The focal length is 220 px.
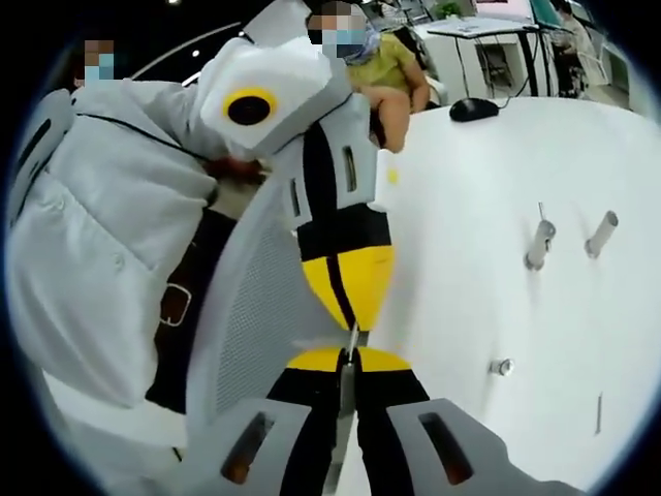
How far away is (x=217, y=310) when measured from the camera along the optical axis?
0.655 feet

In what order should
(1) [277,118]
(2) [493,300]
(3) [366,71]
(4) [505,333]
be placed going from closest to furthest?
(1) [277,118], (4) [505,333], (2) [493,300], (3) [366,71]

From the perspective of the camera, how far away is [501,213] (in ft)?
0.712

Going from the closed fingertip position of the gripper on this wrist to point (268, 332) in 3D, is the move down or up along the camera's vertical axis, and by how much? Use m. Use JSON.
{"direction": "down", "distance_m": 0.028}

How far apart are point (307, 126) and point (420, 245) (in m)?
0.202

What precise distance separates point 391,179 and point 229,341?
1.102 feet

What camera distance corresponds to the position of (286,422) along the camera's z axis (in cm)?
4.6

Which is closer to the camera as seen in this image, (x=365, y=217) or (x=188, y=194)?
(x=365, y=217)

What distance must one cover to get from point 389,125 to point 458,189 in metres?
0.205

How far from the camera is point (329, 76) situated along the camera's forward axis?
82 millimetres

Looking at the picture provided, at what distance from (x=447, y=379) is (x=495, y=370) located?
0.163 ft

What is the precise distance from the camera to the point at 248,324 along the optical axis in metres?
0.215

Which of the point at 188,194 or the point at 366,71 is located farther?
the point at 366,71

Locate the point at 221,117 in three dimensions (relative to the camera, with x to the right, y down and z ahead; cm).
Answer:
(-6.3, -7.2, 8.7)

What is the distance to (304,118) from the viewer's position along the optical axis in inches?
4.21

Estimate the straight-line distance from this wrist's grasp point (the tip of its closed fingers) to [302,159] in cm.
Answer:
12.4

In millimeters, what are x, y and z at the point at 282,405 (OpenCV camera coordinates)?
(-18, 47, 53)

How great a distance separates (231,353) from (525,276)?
0.323 m

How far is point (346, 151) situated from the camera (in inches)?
4.29

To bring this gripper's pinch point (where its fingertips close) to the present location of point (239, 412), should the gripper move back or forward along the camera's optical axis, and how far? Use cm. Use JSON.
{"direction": "back", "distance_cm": 8.0}

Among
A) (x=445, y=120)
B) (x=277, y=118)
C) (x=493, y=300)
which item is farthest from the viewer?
(x=445, y=120)

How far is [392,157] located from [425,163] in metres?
0.072

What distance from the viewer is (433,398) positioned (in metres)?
0.167

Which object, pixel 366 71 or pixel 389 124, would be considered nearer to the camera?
pixel 389 124

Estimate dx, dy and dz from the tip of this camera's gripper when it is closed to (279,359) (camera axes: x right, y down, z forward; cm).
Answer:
(-7.4, 6.1, 9.6)

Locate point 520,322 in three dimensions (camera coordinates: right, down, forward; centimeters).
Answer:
(17.9, 7.1, 15.4)

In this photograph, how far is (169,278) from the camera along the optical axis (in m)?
0.159
